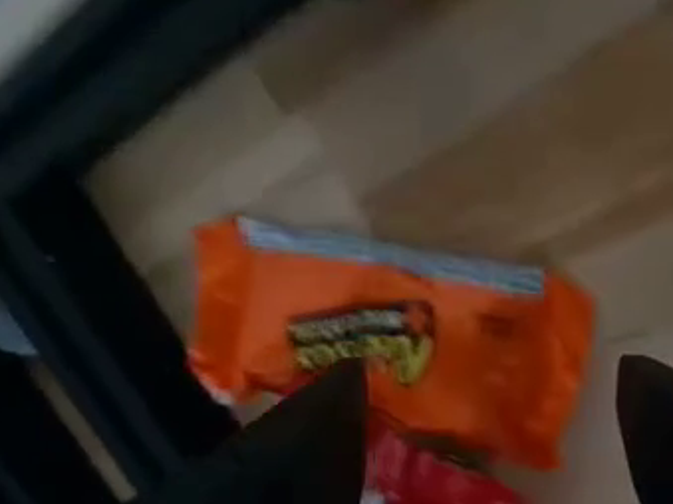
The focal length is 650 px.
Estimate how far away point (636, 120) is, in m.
0.112
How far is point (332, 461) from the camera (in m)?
0.082
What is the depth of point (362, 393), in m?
0.097
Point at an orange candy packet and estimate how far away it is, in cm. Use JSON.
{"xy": [467, 330], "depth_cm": 12.8}
